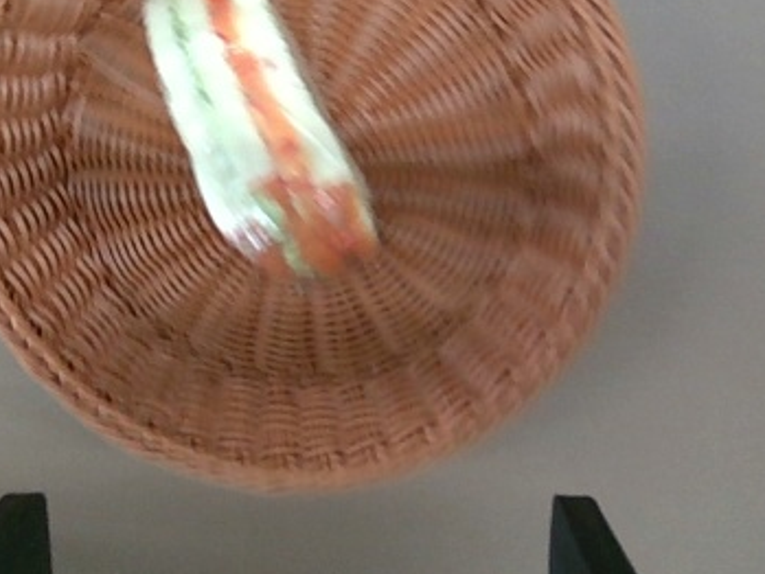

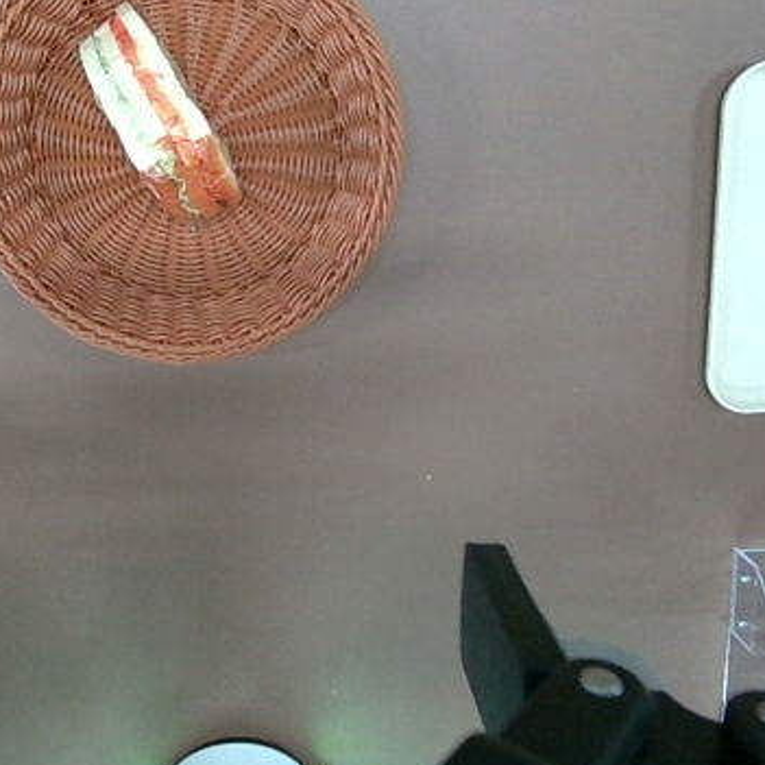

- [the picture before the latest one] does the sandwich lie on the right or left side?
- left
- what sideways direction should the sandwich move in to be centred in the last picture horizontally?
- right
